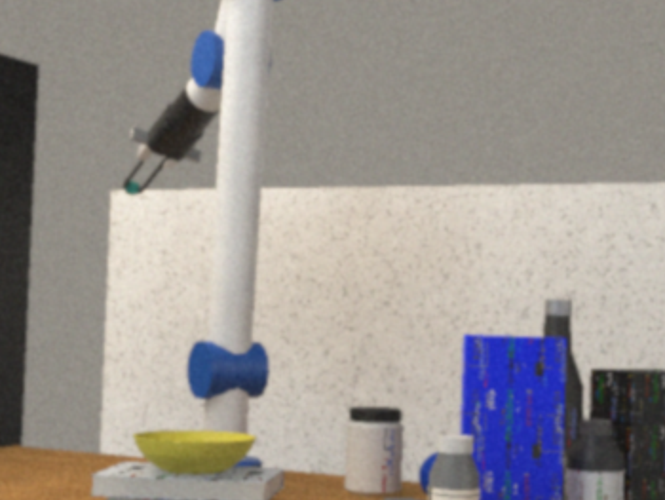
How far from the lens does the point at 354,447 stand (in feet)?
4.710

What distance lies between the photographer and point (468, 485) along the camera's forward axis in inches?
41.04

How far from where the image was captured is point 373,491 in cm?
142.3

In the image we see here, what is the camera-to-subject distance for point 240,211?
145.4 centimetres

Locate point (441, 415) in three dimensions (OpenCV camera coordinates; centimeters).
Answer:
(15.8, 23.9, 180.2)

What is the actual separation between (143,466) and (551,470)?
0.428 meters

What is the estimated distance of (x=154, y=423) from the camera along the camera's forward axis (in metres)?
2.028

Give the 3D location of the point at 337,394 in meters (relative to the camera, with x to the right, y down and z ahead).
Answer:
(0.008, 0.217, 1.882)

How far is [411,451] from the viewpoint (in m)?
1.821

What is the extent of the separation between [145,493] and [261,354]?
0.295m

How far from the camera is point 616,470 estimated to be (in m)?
1.153

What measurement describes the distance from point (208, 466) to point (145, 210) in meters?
0.897

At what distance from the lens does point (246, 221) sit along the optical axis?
1.456m
